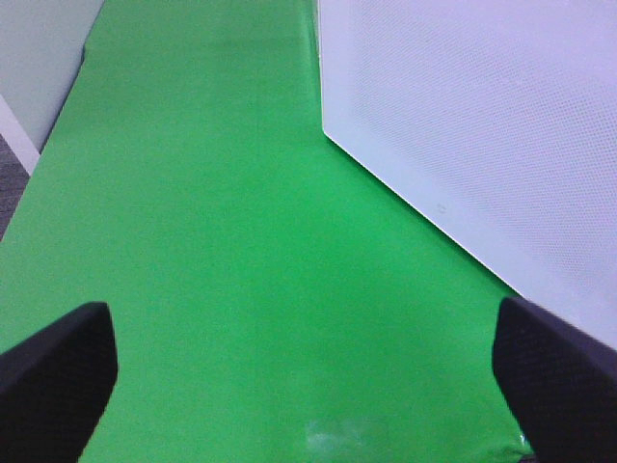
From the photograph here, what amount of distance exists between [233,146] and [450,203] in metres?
0.272

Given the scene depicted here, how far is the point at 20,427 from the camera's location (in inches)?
3.25

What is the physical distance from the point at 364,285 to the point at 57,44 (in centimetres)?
56.9

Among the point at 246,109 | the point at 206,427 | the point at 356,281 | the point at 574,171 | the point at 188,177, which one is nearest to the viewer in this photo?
the point at 574,171

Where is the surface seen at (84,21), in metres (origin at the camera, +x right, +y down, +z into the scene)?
(-0.360, -0.306, 0.778)

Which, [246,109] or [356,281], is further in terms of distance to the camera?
[246,109]

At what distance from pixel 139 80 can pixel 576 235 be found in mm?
594

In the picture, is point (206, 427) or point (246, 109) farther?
point (246, 109)

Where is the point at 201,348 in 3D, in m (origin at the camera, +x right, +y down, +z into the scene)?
(-0.087, 0.114, 0.394)

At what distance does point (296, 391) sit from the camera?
0.363 metres

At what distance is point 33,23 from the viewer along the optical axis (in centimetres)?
62.6

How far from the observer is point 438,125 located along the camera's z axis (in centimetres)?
39.2

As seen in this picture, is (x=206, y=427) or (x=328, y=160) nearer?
(x=206, y=427)

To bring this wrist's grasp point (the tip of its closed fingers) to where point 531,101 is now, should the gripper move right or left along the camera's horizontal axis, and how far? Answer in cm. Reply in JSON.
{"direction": "right", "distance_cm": 14.3}

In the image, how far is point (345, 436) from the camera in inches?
13.33

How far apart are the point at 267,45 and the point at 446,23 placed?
1.457 feet

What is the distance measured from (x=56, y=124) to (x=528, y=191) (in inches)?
22.61

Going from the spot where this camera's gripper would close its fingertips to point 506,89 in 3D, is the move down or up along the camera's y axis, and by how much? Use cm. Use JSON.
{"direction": "up", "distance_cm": 11.2}

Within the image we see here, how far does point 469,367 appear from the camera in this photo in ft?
1.207

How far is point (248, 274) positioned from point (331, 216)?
0.105m

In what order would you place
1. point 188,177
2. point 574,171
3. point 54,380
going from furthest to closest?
point 188,177 > point 574,171 > point 54,380

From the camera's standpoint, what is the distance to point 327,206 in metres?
0.496

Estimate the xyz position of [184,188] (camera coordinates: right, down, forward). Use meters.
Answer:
(-0.135, -0.024, 0.528)

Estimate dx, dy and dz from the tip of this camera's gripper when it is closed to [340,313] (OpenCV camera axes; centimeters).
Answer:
(2.9, 5.7, 28.6)

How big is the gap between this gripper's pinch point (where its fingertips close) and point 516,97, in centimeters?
26.1

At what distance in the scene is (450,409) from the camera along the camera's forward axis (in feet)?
1.138

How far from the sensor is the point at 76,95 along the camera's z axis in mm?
672
